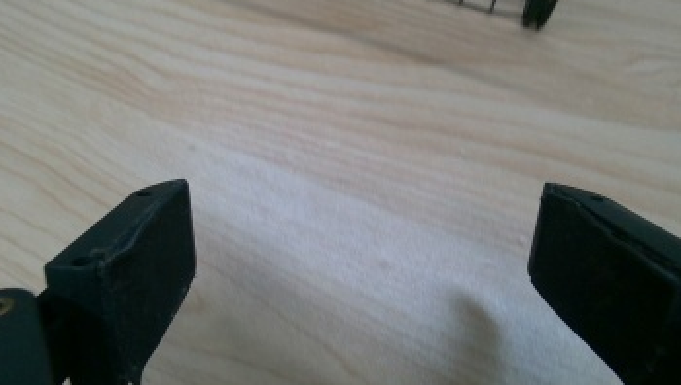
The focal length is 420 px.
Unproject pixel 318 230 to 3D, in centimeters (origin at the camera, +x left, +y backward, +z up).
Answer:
(0.7, -12.3, -1.1)

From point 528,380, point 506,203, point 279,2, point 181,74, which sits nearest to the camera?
point 528,380

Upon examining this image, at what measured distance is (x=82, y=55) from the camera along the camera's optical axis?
15.6 cm

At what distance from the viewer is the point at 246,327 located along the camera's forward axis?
0.11m

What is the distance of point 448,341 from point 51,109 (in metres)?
0.15

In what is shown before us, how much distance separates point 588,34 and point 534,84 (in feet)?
0.14

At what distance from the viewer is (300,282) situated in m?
0.12

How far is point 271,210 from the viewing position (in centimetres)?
12.6

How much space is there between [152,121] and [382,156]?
0.08m

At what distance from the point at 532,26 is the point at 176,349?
17.7cm

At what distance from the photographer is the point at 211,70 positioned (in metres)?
0.15

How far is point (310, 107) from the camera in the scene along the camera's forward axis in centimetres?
14.7

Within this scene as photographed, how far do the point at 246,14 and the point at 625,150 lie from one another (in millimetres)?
150

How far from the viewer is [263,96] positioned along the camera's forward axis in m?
0.15

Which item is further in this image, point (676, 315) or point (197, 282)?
point (197, 282)

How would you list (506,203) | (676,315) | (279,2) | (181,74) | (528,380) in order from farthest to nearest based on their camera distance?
(279,2)
(181,74)
(506,203)
(528,380)
(676,315)

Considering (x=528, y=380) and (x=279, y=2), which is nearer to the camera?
(x=528, y=380)

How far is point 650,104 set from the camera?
15.6 centimetres

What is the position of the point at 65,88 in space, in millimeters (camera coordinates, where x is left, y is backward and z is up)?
(99, -147, 37)

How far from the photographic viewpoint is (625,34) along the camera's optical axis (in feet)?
0.58

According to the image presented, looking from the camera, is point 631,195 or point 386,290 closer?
point 386,290

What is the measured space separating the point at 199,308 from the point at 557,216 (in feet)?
0.29

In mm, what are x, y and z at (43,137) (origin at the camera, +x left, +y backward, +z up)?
(98, -136, 18)
